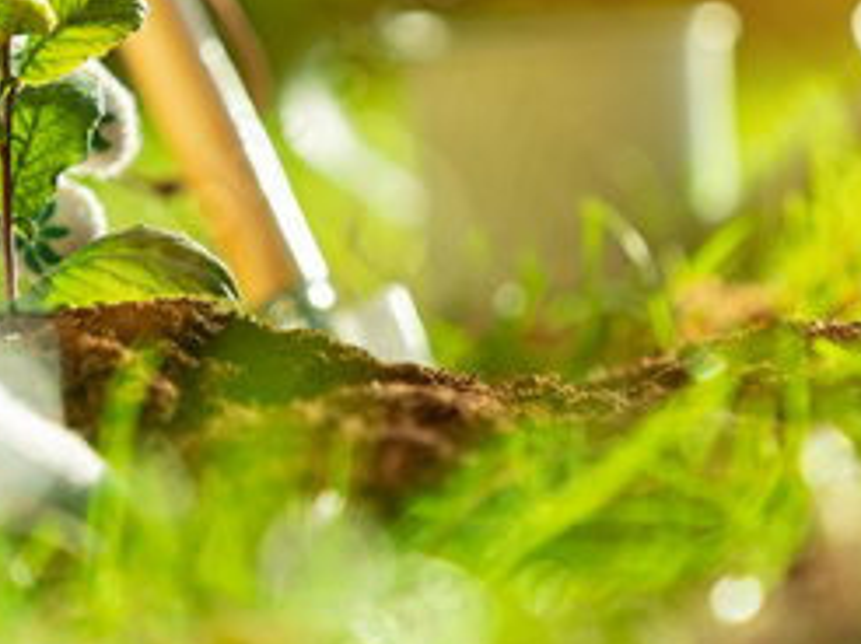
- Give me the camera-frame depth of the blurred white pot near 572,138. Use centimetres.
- around 93.3 cm
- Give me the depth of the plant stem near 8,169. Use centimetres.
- around 56.9 cm
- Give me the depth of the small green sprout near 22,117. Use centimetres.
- around 57.8 cm
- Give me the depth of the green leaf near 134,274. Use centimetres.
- around 58.9 cm
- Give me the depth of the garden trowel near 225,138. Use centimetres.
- around 71.9 cm
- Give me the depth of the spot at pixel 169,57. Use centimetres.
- around 72.6 cm
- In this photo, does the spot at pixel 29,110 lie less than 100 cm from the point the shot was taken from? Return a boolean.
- true
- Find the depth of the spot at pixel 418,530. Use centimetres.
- around 48.1 cm
